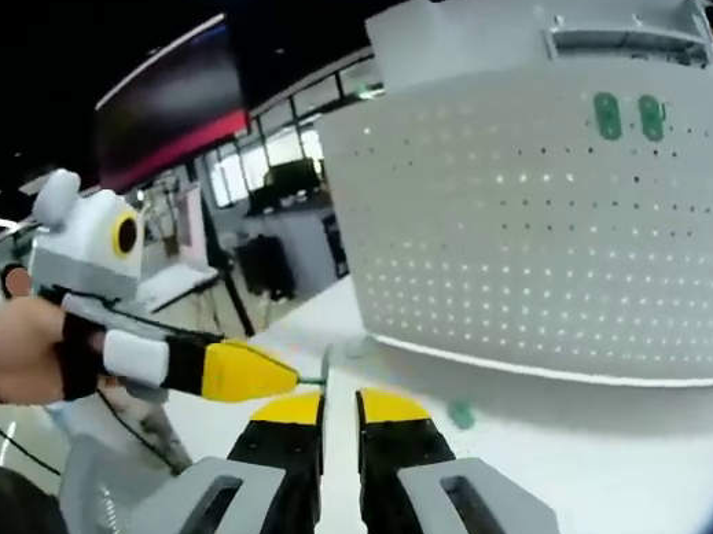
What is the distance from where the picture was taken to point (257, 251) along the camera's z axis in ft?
8.47

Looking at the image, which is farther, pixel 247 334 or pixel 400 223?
pixel 247 334

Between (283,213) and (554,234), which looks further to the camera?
(283,213)

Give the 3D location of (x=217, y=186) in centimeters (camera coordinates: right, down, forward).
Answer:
(-252.8, -147.2, 474.8)

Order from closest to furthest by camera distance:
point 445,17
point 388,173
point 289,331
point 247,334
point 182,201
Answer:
point 388,173
point 289,331
point 182,201
point 247,334
point 445,17

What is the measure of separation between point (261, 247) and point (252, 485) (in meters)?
2.70

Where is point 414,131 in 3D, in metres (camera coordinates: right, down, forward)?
(0.068, -0.155, 0.303)

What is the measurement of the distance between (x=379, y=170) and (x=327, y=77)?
4.14 metres

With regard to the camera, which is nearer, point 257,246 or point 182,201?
point 182,201

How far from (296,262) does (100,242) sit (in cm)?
271.6

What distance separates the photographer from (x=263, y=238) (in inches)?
104.04

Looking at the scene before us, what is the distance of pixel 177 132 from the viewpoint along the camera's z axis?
57.2 centimetres

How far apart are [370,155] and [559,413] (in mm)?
404

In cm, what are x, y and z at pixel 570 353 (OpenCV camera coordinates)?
(27.0, 11.1, 28.2)

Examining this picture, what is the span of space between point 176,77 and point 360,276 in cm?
67.3

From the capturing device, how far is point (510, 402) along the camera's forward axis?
299mm

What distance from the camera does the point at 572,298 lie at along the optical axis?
0.856 feet

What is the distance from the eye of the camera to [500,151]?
25.4 cm

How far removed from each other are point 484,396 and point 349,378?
201mm

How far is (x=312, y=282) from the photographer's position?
9.188ft

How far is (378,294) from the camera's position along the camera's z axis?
17.79 inches

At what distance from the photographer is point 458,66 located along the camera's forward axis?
82.43 inches

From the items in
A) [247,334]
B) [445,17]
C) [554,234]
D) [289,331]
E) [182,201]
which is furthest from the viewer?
[445,17]
